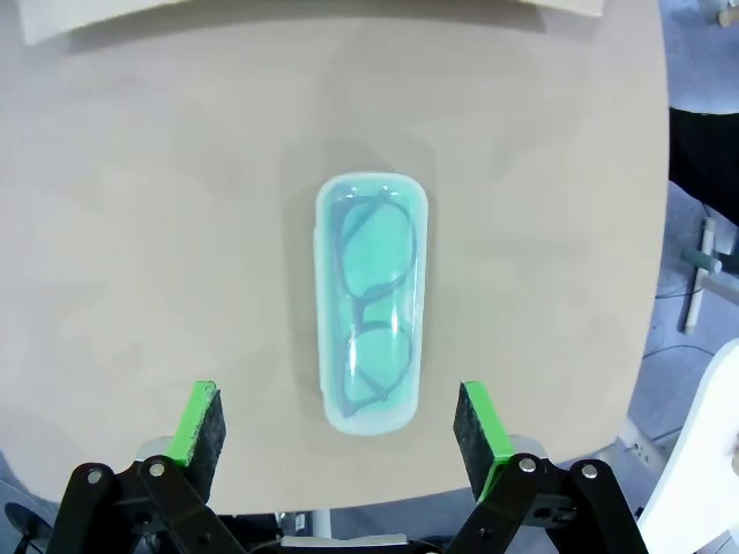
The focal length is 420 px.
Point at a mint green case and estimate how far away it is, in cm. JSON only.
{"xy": [371, 214], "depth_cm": 21.9}
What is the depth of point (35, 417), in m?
0.254
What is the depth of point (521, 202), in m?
0.250
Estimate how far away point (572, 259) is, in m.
0.269
